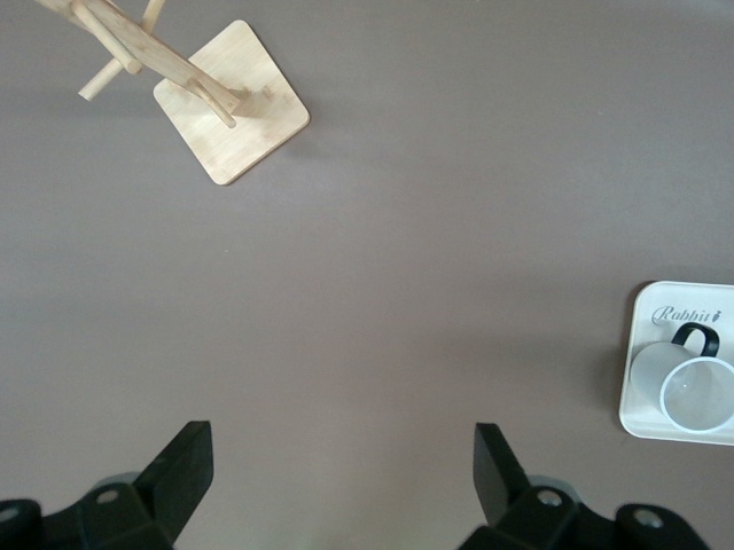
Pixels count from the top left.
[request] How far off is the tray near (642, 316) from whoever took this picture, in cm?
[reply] about 59.8 centimetres
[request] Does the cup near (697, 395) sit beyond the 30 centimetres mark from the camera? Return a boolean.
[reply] true
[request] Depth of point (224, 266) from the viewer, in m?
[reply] about 0.638 metres
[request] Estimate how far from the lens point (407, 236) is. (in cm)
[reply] about 61.2 centimetres
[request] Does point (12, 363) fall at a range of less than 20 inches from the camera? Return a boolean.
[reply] false
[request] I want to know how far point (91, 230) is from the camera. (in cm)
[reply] about 64.7 centimetres
